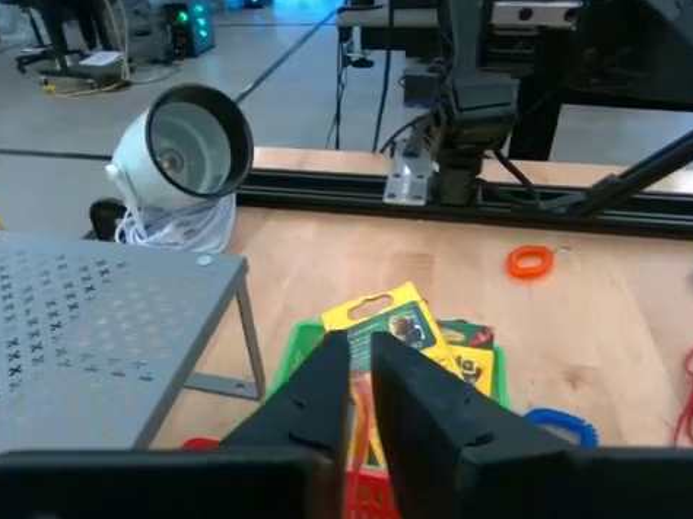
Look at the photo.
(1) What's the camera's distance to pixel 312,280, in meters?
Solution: approximately 0.496 meters
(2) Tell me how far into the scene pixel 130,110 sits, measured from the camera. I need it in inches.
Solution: approximately 129.1 inches
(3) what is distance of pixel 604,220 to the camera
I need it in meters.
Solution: approximately 0.541 meters
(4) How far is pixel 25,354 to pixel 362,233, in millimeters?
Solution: approximately 384 millimeters
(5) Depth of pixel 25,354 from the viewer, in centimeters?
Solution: approximately 23.4 centimeters
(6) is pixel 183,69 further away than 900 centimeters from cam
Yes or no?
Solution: no
